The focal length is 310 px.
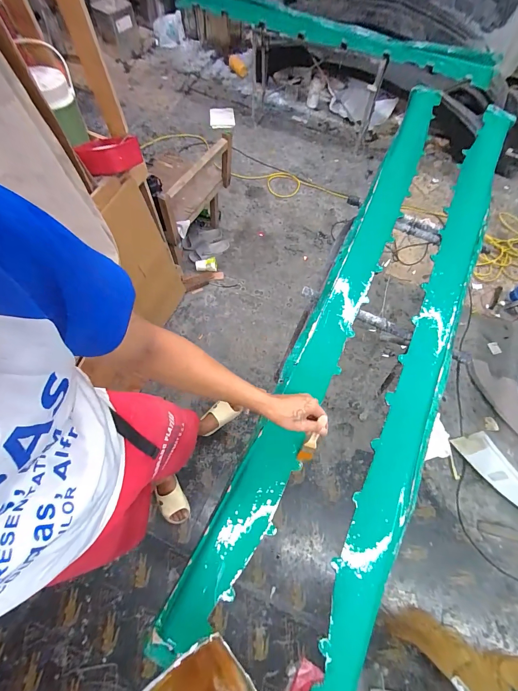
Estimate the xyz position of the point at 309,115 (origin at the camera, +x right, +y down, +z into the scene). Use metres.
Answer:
(0.390, -1.775, 2.353)

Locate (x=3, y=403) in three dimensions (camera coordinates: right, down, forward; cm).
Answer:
(-18.9, 4.3, 22.6)

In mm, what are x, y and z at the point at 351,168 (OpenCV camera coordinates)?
(643, -1223, 2116)

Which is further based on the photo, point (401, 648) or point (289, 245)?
point (289, 245)

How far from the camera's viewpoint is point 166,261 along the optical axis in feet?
4.934

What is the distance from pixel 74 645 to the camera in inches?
44.18

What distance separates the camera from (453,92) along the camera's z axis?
175.8cm

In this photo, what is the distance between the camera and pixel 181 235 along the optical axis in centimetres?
154.9

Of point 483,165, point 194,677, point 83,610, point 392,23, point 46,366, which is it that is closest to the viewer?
point 46,366

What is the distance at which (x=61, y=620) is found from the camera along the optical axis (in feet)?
3.765

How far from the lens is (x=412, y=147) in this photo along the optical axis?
1108mm

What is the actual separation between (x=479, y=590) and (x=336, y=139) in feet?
9.218

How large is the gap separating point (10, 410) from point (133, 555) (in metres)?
1.323

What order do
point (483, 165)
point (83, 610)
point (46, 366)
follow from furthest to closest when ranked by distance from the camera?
1. point (83, 610)
2. point (483, 165)
3. point (46, 366)

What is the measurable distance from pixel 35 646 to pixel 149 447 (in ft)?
3.888

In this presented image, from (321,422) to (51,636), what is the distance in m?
1.394

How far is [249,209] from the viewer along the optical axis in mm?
2025

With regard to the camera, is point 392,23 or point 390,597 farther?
point 392,23

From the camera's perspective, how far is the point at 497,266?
5.990 feet

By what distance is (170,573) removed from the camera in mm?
1216

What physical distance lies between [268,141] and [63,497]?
2.607 meters

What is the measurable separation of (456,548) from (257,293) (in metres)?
1.494

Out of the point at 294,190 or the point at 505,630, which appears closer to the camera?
the point at 505,630
